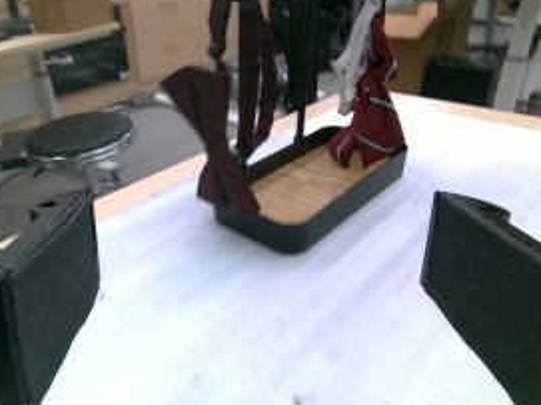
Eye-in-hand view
how far away is point (128,182) from point (426,326)
Answer in centimeters.
approx. 168 cm

What is the distance between the camera and point (128,182) in centimeters?
approx. 180 cm

So how far is point (414,334) from point (56,0) in centimeters?
approx. 150 cm

Point (102,62) — depth in centimeters?
approx. 255 cm

How much farther than point (76,378) is point (56,0) from the camera in centimeters?
approx. 108 cm

Quick sanity check: point (20,138) more than 400 cm out from the camera?
no

depth from camera for point (426,326)
Answer in centimeters.
approx. 28 cm

